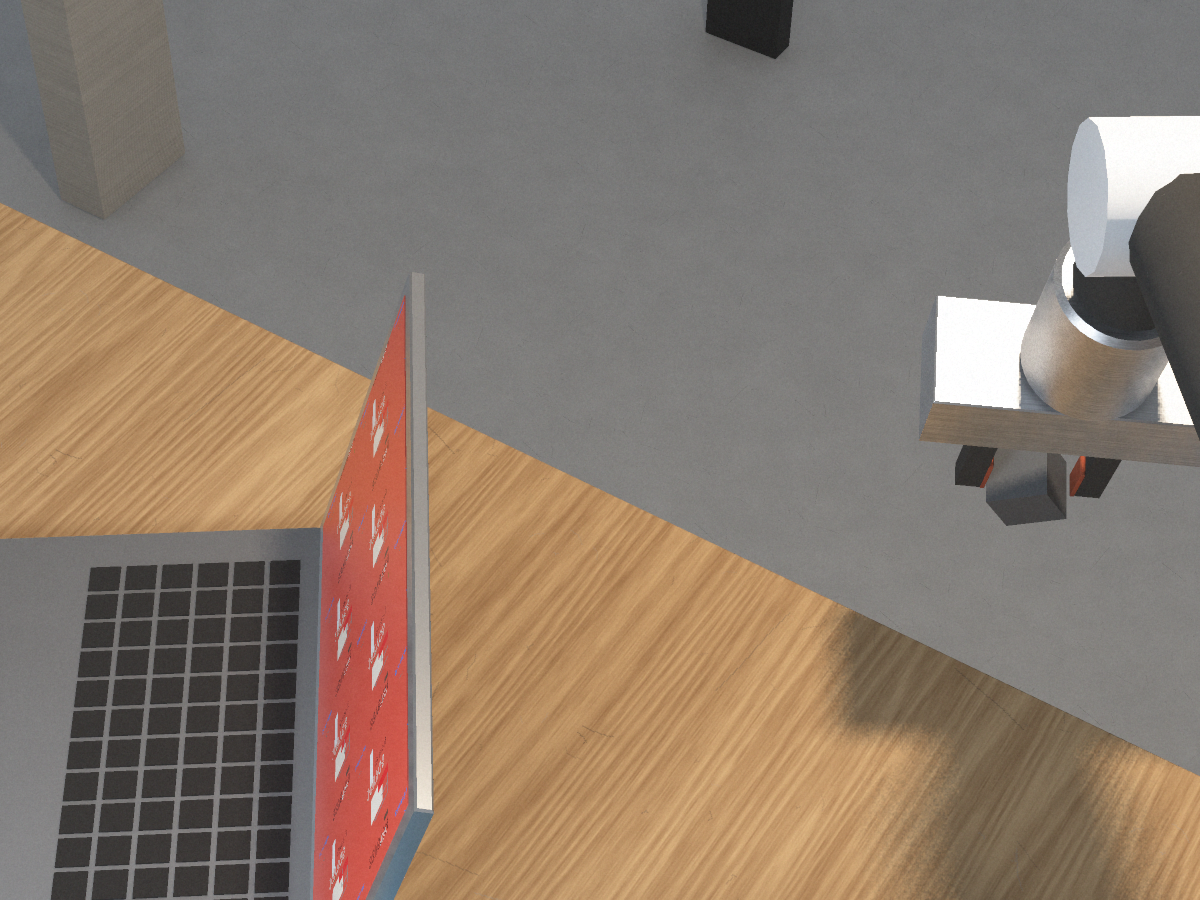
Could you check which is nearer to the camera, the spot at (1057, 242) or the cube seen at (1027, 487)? The cube seen at (1027, 487)
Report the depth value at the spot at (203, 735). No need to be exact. 44 in
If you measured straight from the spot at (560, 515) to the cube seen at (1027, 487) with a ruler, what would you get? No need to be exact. 10 in
